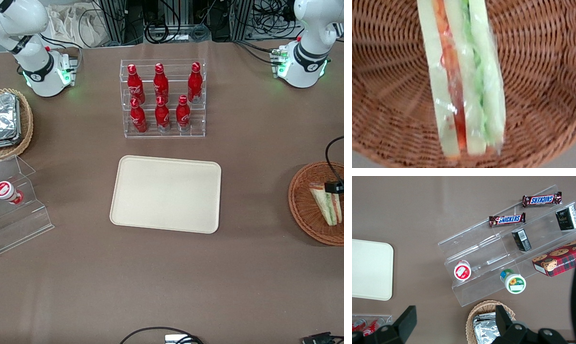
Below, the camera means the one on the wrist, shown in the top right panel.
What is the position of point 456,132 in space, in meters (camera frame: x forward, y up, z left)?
(0.234, -0.036, 0.006)

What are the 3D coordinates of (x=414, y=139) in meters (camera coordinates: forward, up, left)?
(0.352, -0.062, 0.055)

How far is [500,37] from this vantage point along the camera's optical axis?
293 mm

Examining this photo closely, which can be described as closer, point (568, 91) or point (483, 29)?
point (483, 29)

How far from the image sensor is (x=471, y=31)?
0.24 m

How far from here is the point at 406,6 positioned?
0.951 ft

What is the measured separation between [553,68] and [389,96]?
17.3 centimetres

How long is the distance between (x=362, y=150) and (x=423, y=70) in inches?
4.15

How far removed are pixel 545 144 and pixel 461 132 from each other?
10.7 centimetres

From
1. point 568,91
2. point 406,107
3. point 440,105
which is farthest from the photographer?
point 406,107

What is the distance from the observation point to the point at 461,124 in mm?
233

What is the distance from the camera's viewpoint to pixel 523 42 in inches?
11.57

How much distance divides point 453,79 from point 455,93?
0.033 ft

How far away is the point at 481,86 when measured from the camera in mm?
230

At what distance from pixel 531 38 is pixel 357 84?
186 millimetres

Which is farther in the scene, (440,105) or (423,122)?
(423,122)

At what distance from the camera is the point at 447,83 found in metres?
0.23

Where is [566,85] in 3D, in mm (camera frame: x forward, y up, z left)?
(296, -2, -97)

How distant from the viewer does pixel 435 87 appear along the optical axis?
229 mm

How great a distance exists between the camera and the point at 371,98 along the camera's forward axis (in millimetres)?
348

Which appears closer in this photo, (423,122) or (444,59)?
(444,59)

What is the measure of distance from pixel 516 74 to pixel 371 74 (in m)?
0.15

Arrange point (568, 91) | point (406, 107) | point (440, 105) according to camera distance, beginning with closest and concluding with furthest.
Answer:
point (440, 105) < point (568, 91) < point (406, 107)
